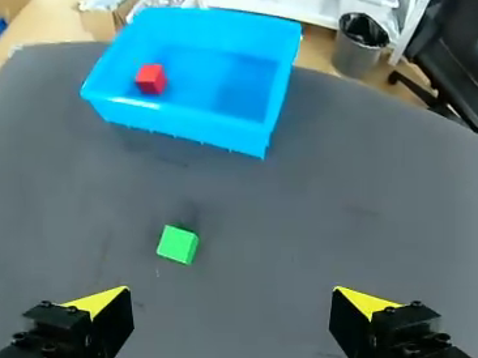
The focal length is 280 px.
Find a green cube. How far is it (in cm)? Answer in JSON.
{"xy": [179, 244], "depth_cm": 24.9}
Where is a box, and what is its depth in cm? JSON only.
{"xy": [187, 130], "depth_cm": 28.8}
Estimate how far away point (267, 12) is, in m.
1.225
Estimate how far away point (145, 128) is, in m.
0.316
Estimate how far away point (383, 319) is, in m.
0.073
